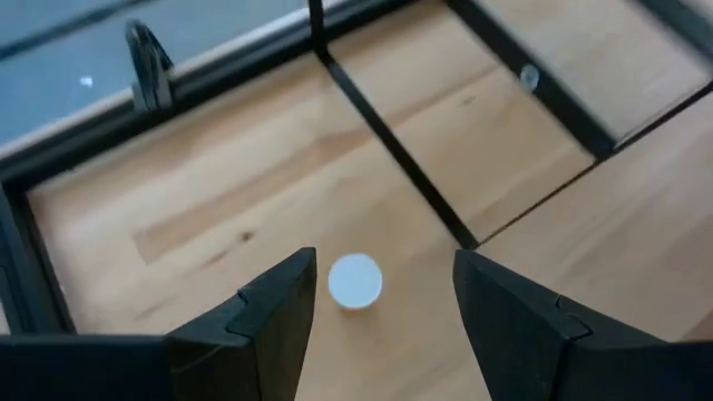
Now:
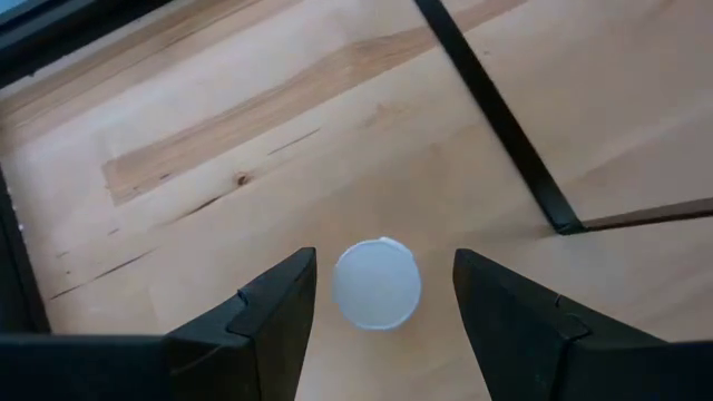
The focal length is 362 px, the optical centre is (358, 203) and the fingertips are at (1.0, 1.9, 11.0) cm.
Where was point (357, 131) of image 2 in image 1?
[327, 197]
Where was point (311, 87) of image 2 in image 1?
[292, 168]
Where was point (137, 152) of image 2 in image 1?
[163, 222]
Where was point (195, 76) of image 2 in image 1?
[206, 165]
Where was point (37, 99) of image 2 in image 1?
[76, 188]
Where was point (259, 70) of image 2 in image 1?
[254, 159]
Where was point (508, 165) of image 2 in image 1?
[429, 212]
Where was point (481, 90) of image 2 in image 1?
[407, 164]
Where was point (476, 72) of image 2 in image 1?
[402, 153]
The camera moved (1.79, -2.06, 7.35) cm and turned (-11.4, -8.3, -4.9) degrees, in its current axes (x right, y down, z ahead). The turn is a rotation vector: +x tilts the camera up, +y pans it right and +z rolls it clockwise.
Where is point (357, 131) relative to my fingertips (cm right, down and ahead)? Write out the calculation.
Match in image 1: (327, 197)
Lens distortion: small
Without the rotation = (327, 197) rotated by (11.4, 8.3, 4.9) degrees = (383, 123)
Disparity in x = 383 - 357 = 26 px
Pixels from centre = 383 - 358 = 25 px
Depth = (focal length × move right - pixels from centre × move ahead) / disparity = (362 × 1.79 - 25 × 7.35) / 26 = (647.98 - 183.75) / 26 = 464.23 / 26 = 17.9 cm
Right of the camera = (x - centre x) × depth / focal length = (357 - 358) × 17.9 / 362 = 0.0 cm
Down from the camera = (y - centre y) × depth / focal length = (131 - 203) × 17.9 / 362 = -3.6 cm
Offset = (right, down, depth) - fingertips = (0.0, -3.6, 17.9) - (1.0, 1.9, 11.0) = (-1.0, -5.5, 6.9) cm
Between the fingers? no
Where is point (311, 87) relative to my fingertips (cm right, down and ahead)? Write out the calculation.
Match in image 1: (292, 168)
Lens distortion: small
Without the rotation = (292, 168) rotated by (11.4, 8.3, 4.9) degrees = (350, 90)
Disparity in x = 350 - 311 = 39 px
Pixels from centre = 350 - 358 = -8 px
Depth = (focal length × move right - pixels from centre × move ahead) / disparity = (362 × 1.79 - (-8) × 7.35) / 39 = (647.98 - (-58.8)) / 39 = 706.78 / 39 = 18.1 cm
Right of the camera = (x - centre x) × depth / focal length = (311 - 358) × 18.1 / 362 = -2.4 cm
Down from the camera = (y - centre y) × depth / focal length = (87 - 203) × 18.1 / 362 = -5.8 cm
Offset = (right, down, depth) - fingertips = (-2.4, -5.8, 18.1) - (1.0, 1.9, 11.0) = (-3.4, -7.7, 7.1) cm
Between the fingers? no
